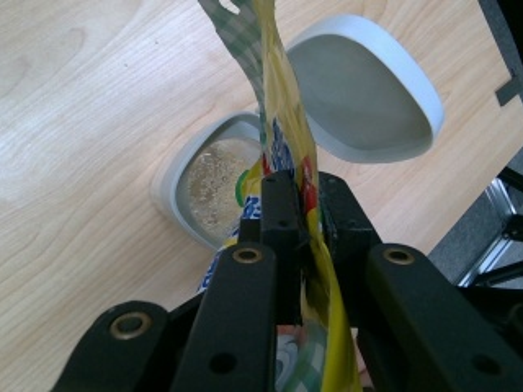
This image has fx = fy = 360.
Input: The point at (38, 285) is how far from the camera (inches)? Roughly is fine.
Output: It's roughly 10 inches from the lens.
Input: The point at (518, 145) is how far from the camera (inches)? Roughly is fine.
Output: It's roughly 17 inches from the lens.
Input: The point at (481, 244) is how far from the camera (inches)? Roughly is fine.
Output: It's roughly 54 inches from the lens.
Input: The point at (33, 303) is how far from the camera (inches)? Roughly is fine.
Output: It's roughly 10 inches from the lens.
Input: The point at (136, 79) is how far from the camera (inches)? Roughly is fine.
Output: It's roughly 10 inches from the lens.
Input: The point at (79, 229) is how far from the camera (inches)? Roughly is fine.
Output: It's roughly 10 inches from the lens.
